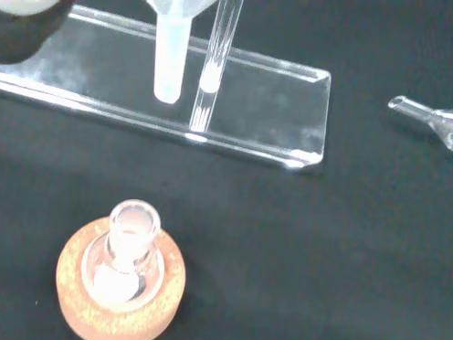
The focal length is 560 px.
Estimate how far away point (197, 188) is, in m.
0.41
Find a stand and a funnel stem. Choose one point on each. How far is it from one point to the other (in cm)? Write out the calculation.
Stand: at (93, 69), depth ~ 44.7 cm
Funnel stem: at (402, 104), depth ~ 47.0 cm
Difference in the image plane ~ 25.5 cm
Depth difference = 47.0 - 44.7 = 2.3 cm
Distance = sqrt(difference in the image plane**2 + depth difference**2) = sqrt(25.5**2 + 2.3**2) = 25.6 cm
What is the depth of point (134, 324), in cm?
32.5
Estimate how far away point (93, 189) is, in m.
0.40
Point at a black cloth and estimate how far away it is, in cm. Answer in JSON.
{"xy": [322, 324], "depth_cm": 37.5}
